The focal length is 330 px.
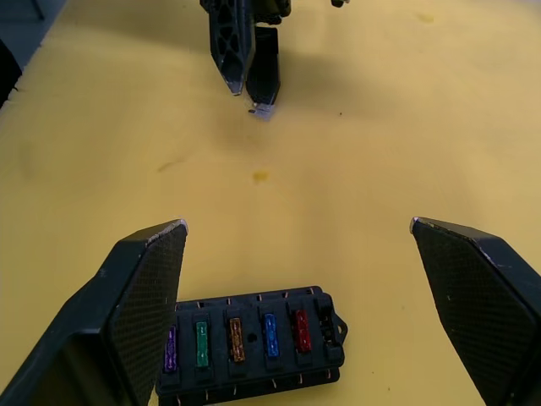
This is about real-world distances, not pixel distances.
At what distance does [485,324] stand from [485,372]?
11 mm

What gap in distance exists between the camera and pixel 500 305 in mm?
64

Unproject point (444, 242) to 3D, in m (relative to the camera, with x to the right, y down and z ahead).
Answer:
(0.045, 0.011, 0.085)

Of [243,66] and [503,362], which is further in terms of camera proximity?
[243,66]

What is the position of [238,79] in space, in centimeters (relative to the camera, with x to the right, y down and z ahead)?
(-2.0, -7.7, 21.3)

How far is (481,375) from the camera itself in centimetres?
7.1

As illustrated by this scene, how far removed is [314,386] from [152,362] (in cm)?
11.8

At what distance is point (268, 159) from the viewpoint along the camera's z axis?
23.8cm

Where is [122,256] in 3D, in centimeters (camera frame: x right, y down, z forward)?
(-3.1, 1.2, 7.0)

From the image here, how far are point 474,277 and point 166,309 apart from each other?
74 millimetres

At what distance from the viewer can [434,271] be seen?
3.62 inches

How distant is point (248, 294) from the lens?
0.185 metres

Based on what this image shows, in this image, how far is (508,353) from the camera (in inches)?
2.47

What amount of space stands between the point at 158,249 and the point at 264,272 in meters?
0.127

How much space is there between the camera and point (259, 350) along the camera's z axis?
15.5cm

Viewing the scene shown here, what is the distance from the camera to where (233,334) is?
0.152 meters

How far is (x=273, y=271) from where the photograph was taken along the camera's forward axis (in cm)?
20.0

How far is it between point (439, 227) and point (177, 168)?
0.570 feet

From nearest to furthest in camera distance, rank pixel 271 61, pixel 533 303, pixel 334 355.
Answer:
pixel 533 303 → pixel 334 355 → pixel 271 61

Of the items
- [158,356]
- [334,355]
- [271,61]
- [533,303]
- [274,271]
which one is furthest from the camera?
[271,61]

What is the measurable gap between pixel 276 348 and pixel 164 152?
146 mm

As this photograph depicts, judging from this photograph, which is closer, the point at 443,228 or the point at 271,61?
the point at 443,228

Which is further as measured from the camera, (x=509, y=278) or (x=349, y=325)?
(x=349, y=325)
